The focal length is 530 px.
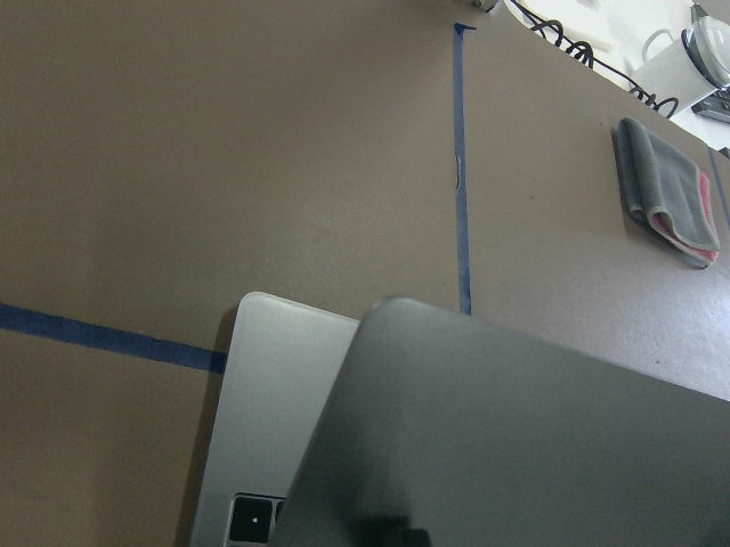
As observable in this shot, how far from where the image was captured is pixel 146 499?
0.710ft

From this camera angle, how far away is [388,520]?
14.6cm

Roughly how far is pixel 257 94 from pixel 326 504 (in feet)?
0.84

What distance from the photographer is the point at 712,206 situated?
612mm

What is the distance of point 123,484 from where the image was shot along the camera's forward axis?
214 mm

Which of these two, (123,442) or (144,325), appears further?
(144,325)

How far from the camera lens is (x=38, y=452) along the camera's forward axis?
204 millimetres

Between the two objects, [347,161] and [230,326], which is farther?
[347,161]

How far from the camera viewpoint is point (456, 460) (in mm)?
152

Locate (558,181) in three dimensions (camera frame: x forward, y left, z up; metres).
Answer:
(0.462, -0.168, 0.083)

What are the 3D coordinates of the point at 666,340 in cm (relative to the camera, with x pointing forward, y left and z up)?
(45.9, -26.1, -5.5)

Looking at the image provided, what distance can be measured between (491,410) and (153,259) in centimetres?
17.7

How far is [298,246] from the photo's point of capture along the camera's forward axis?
299mm

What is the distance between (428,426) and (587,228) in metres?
0.37

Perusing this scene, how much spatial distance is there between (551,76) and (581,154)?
0.09m

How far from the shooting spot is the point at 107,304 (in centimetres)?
23.6

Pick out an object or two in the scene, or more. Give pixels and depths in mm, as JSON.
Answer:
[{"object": "lid", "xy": [513, 432], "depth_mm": 158}]

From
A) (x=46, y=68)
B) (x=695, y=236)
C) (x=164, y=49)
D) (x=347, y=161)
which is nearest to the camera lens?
(x=46, y=68)
